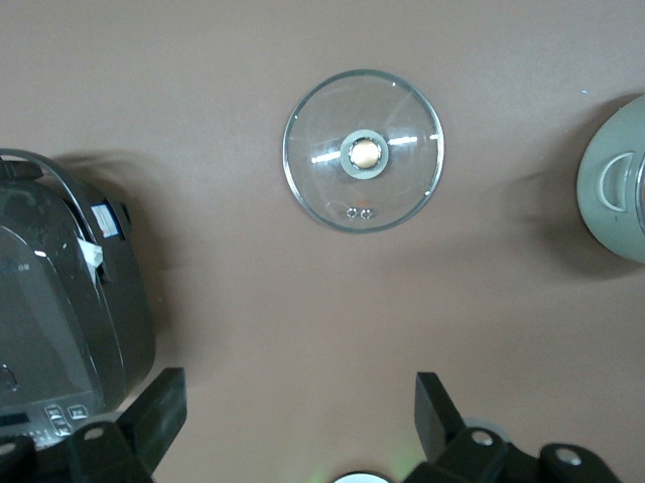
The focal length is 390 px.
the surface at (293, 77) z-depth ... 56.9 centimetres
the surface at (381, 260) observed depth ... 61.7 centimetres
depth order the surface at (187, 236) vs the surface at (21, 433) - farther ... The surface at (187, 236)
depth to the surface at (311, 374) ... 65.8 centimetres
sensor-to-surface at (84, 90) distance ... 57.9 centimetres
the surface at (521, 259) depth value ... 61.2 centimetres
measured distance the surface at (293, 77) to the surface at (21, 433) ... 58.8 centimetres
